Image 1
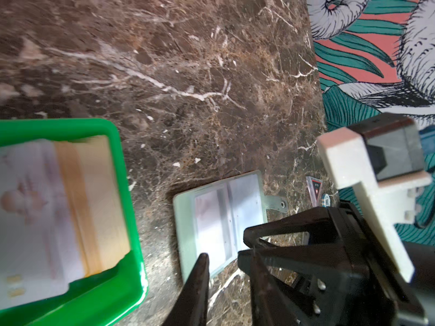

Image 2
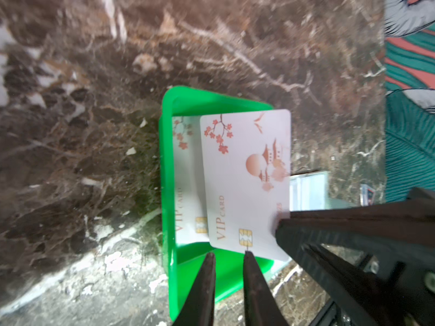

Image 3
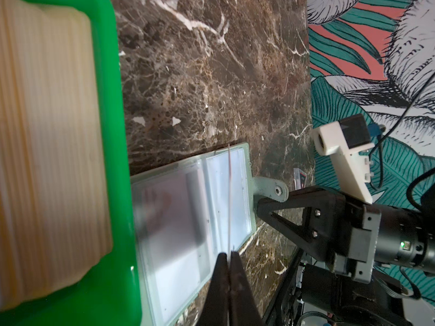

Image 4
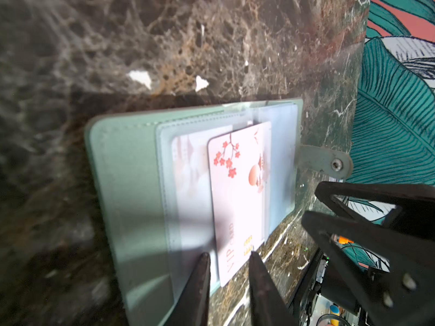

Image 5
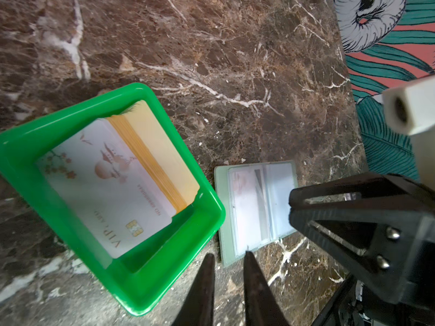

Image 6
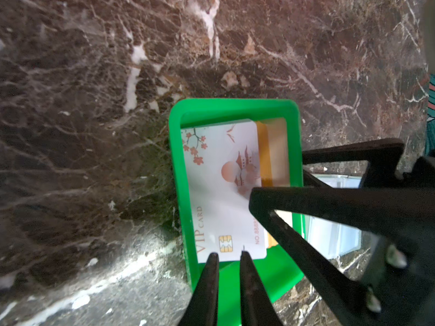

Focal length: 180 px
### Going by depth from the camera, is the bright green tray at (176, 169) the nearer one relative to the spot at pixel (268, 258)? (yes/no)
Yes.

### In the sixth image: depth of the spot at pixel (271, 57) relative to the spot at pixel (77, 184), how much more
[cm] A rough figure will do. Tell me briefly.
Just about 6 cm.

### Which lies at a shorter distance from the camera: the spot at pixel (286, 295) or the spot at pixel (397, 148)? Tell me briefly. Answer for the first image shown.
Closer: the spot at pixel (397, 148)

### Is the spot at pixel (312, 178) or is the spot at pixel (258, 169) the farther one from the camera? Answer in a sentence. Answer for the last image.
The spot at pixel (312, 178) is the more distant one.

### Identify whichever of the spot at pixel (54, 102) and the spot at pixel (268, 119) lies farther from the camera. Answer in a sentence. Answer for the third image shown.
The spot at pixel (268, 119) is the more distant one.

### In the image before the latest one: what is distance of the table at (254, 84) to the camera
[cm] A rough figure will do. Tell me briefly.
Somewhere near 28 cm.

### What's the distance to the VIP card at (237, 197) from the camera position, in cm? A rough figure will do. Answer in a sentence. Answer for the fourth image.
Its depth is about 11 cm.

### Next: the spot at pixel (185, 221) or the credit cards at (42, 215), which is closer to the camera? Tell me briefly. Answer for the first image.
The credit cards at (42, 215), I think.

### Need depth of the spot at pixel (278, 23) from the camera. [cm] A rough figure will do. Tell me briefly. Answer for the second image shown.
Approximately 21 cm.

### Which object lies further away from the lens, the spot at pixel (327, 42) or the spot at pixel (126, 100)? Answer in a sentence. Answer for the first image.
The spot at pixel (327, 42) is deeper.

